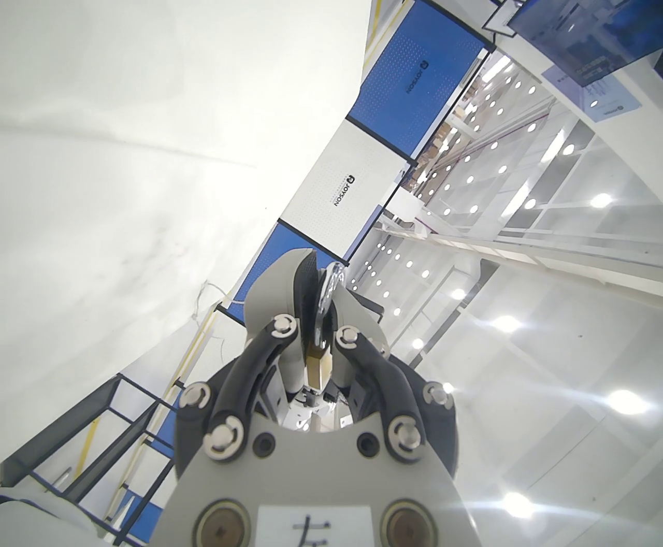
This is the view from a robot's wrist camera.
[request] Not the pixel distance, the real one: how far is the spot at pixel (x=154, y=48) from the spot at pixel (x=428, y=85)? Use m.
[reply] approximately 3.467 m
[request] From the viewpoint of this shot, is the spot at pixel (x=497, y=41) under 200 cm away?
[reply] no
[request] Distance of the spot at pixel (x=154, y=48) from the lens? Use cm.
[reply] approximately 11.3 cm
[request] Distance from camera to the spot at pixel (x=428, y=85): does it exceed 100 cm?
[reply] yes
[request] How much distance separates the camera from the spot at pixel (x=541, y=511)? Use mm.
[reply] approximately 3095 mm
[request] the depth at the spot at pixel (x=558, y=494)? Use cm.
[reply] approximately 302.2 cm
